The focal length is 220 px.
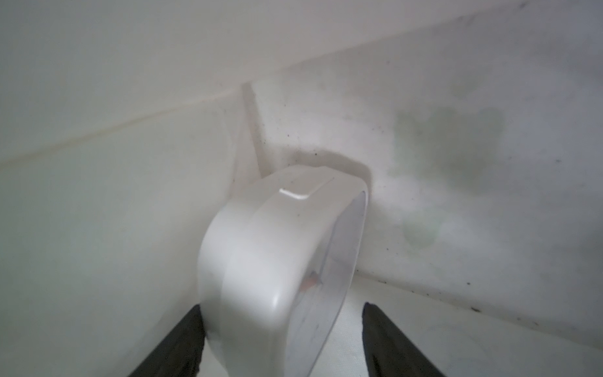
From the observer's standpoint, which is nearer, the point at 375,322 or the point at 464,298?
the point at 375,322

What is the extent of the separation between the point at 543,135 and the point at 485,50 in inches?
1.59

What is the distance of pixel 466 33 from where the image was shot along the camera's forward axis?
0.304 ft

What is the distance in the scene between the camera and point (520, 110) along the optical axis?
9.5 cm

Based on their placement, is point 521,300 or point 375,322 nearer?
point 375,322

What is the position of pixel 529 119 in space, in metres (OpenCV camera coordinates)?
(0.093, -0.026, 0.095)

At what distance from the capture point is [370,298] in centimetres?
16.5

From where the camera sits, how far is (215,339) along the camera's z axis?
8.6 centimetres

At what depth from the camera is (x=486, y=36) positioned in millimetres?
91

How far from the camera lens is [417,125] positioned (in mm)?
110

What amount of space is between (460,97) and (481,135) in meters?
0.019

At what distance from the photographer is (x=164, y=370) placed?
0.210ft

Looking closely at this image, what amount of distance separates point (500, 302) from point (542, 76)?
0.387 feet

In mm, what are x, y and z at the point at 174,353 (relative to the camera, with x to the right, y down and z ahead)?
(-42, 50, 69)

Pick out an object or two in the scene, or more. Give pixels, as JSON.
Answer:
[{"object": "white alarm clock", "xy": [275, 249]}]

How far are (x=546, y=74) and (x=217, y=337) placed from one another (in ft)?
0.521

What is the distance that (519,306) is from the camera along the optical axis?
0.442 ft
